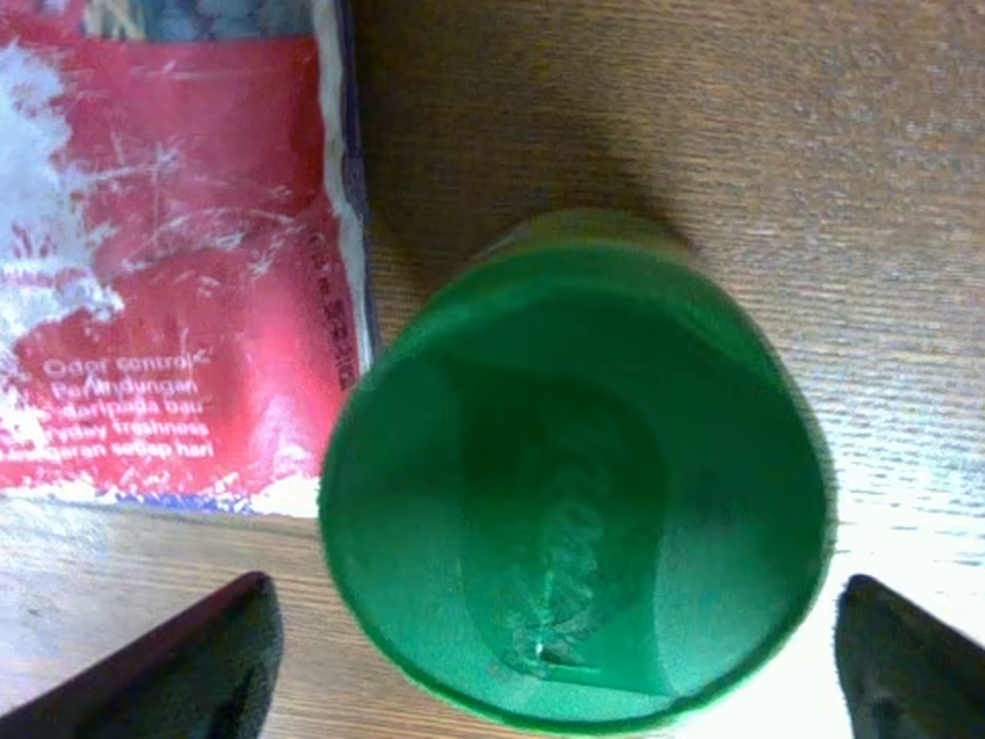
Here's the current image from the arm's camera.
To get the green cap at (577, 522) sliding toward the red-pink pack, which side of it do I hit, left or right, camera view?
right
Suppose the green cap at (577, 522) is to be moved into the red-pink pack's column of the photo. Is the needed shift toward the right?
no
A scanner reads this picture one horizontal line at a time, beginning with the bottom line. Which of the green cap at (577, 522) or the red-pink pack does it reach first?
the green cap
